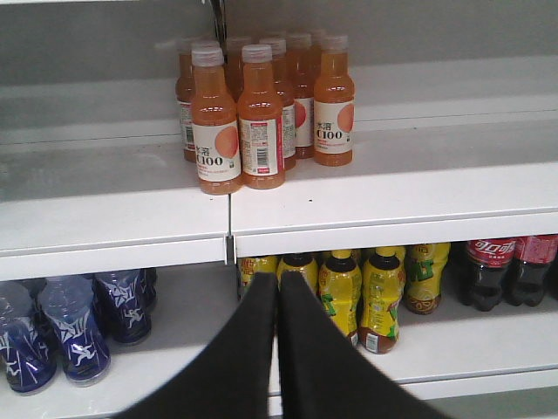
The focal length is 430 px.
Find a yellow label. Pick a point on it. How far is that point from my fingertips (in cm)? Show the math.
Where the fingertips would meet: at (278, 303), depth ~ 12.0 cm
Yellow label: at (382, 285), depth ~ 66.4 cm
Forward = object depth - fingertip depth = 66.4 - 12.0 = 54.4 cm
Right of the fingertips ~ 16.0 cm
Down from the fingertips ~ 10.8 cm
Total distance = sqrt(forward**2 + right**2 + down**2) = sqrt(54.4**2 + 16.0**2 + 10.8**2) = 57.7 cm
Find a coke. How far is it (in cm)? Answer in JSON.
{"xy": [489, 255], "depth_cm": 75.1}
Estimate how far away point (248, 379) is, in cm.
6.8
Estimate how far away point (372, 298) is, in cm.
67.9
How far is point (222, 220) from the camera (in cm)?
55.8
